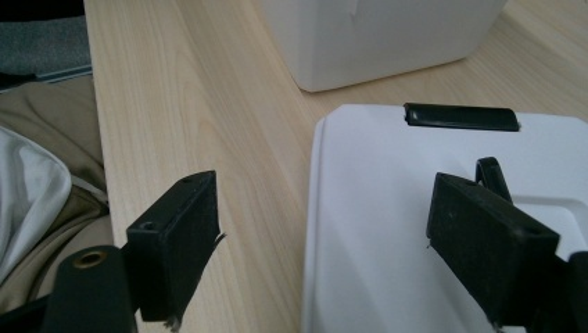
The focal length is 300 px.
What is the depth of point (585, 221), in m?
0.16
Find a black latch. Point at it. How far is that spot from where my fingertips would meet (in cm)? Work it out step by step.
Where the fingertips would meet: at (317, 189), depth ≈ 11.2 cm
Black latch: at (461, 117), depth ≈ 18.4 cm
Ahead = object depth − fingertip depth = 18.4 − 11.2 = 7.2 cm
Right of the fingertips ≈ 9.4 cm
Down from the fingertips ≈ -3.9 cm
Distance = √(ahead² + right² + down²) = √(7.2² + 9.4² + (-3.9)²) = 12.5 cm
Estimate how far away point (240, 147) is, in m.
0.21
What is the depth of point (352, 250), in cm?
14.5
